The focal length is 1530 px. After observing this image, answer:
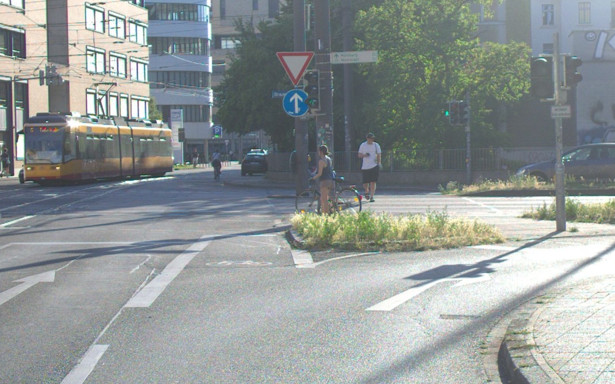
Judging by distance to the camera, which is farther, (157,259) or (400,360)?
(157,259)

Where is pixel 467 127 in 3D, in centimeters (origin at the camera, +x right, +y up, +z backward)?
(617, 250, -5863)

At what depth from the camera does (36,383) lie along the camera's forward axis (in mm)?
10190

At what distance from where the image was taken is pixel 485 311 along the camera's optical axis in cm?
1467

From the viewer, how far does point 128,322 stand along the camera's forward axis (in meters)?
13.8

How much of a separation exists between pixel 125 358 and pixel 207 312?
3.20m

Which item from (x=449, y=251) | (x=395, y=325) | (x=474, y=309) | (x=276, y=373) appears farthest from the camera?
(x=449, y=251)

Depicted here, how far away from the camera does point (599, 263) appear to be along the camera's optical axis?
2034 centimetres

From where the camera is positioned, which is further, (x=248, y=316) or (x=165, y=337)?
(x=248, y=316)

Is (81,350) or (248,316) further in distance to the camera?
(248,316)

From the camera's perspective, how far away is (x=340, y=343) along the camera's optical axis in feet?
40.5

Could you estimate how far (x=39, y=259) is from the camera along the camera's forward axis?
21773mm

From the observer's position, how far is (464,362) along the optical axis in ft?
37.2

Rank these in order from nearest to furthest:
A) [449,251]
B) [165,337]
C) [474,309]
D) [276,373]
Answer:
[276,373] → [165,337] → [474,309] → [449,251]

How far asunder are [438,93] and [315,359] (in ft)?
163

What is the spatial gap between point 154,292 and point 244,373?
6.16 metres

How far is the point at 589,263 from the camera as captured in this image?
20505 mm

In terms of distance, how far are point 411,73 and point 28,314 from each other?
4684 centimetres

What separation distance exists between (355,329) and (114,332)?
6.78 ft

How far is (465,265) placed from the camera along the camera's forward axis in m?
20.1

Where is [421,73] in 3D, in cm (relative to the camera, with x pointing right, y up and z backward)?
(458, 474, -6126)

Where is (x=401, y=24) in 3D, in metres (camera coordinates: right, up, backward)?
(3.68, 6.54, -59.95)

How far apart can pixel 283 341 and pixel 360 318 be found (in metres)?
1.80
